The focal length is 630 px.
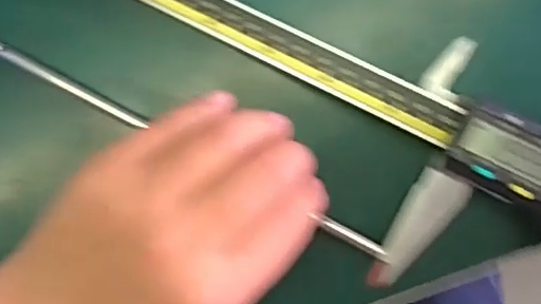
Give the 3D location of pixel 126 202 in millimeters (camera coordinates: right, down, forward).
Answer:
(-47, 16, 198)

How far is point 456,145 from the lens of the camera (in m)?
0.241

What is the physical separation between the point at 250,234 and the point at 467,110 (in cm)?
9.6

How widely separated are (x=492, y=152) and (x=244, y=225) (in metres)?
0.096

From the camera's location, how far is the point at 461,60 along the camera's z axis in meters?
0.248

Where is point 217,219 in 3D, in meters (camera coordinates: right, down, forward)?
(-0.018, 0.021, 0.201)

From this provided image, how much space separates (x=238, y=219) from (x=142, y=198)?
0.104ft

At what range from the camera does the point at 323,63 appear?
247 mm

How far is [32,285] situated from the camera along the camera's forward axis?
0.687 feet

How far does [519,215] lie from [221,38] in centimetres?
13.4

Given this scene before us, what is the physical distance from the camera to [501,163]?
237 mm

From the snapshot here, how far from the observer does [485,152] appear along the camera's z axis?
0.238m

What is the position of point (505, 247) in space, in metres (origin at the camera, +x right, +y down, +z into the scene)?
(0.089, 0.037, 0.258)

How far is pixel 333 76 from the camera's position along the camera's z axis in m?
0.247

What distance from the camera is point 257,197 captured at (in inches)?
8.19

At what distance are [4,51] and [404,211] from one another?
0.574 ft

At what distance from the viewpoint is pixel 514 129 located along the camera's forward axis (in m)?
0.238
